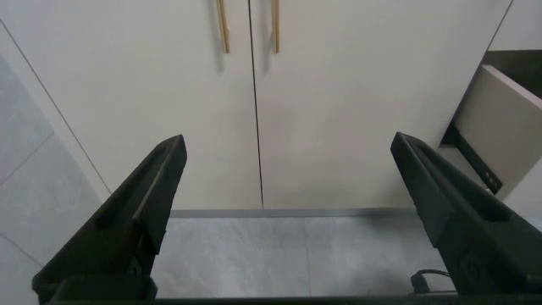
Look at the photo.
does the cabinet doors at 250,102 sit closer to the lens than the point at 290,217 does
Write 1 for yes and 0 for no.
1

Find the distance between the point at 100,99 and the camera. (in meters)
~0.543m

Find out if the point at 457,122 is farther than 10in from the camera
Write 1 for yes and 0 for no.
1

